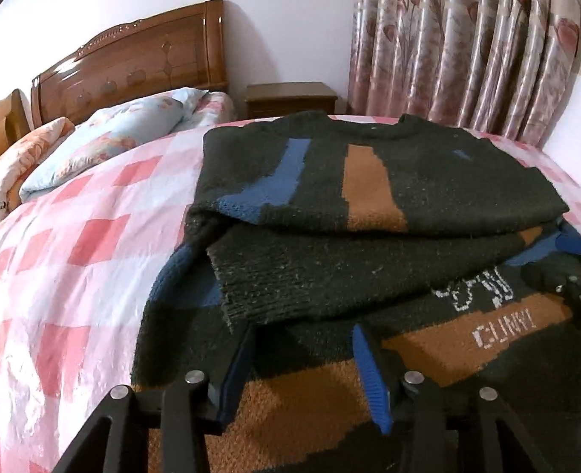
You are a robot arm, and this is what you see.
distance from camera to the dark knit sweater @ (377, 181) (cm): 18.3
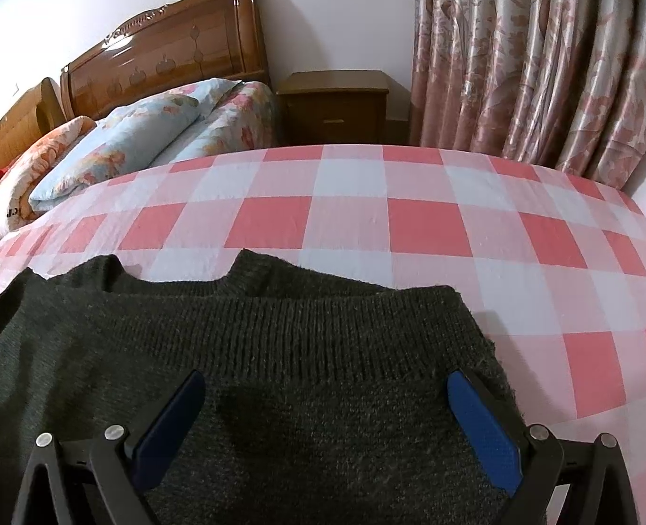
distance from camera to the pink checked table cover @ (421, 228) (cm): 19.0
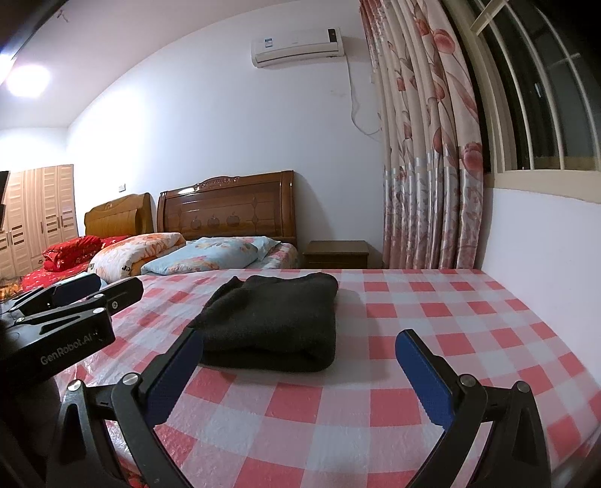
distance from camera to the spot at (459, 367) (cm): 22.7
